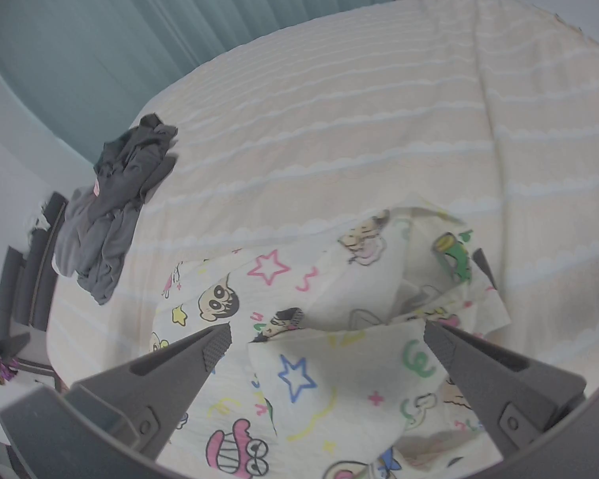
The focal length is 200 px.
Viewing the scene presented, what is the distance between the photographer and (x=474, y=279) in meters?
0.11

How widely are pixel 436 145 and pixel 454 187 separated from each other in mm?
59

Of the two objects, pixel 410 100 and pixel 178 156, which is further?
pixel 178 156

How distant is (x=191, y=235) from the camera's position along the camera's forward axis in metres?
0.27

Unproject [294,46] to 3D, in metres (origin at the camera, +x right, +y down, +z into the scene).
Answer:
(-0.033, -0.600, 0.486)

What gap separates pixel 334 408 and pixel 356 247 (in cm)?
9.6

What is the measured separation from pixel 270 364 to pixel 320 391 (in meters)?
0.03

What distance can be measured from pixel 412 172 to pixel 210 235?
0.803 ft

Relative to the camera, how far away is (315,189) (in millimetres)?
219

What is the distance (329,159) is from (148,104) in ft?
4.62

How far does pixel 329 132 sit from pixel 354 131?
0.03 meters

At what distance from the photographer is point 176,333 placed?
16.9 cm

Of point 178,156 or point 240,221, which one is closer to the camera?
point 240,221

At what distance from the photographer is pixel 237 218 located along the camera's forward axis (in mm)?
245

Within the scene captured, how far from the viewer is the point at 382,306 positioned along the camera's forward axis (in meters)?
0.12

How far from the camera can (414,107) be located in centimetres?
21.6

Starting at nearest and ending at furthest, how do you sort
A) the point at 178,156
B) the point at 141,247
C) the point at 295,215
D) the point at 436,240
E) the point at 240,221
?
the point at 436,240
the point at 295,215
the point at 240,221
the point at 141,247
the point at 178,156

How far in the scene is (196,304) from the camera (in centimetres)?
16.0

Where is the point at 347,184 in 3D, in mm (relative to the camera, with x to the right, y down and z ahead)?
(50, -58, 207)

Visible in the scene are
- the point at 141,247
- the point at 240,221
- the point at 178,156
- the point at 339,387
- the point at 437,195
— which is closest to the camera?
the point at 339,387

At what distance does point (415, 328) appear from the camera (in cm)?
9.9

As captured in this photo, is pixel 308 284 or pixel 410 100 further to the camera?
pixel 410 100

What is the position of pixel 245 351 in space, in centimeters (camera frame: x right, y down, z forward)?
(-4.3, 8.7, 14.8)
